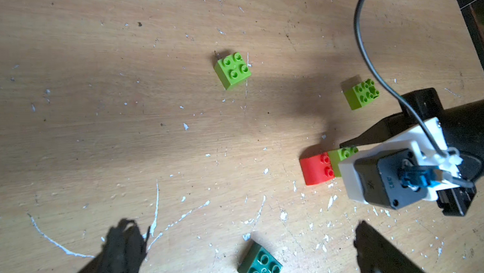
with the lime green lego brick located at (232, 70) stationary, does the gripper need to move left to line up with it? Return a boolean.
true
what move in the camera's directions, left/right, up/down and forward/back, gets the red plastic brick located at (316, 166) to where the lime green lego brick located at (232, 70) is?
10.7 centimeters left, 11.2 centimeters up, 1.9 centimeters back
